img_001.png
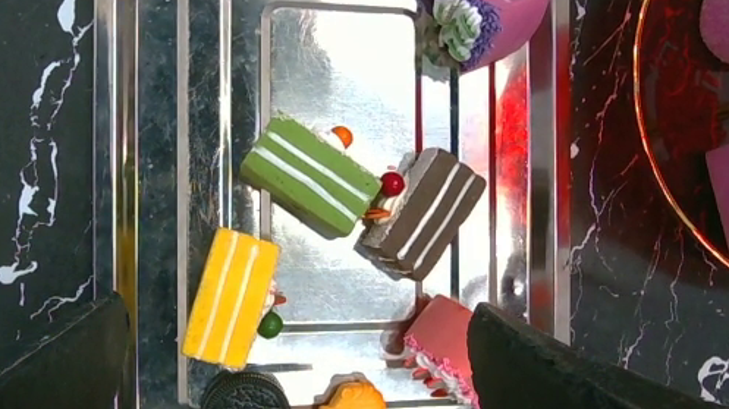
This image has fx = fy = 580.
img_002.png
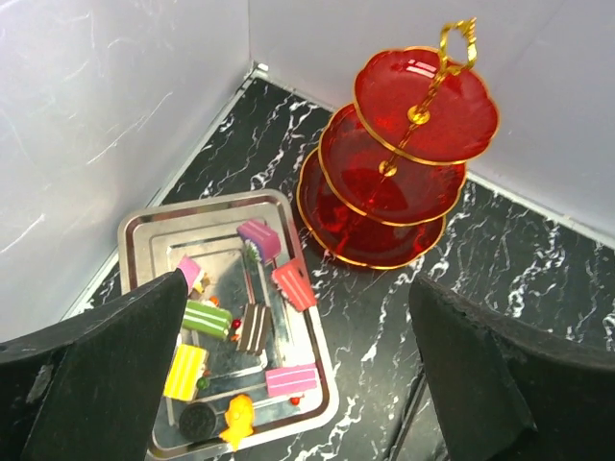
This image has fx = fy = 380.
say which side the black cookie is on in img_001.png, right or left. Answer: left
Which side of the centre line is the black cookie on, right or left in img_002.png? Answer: left
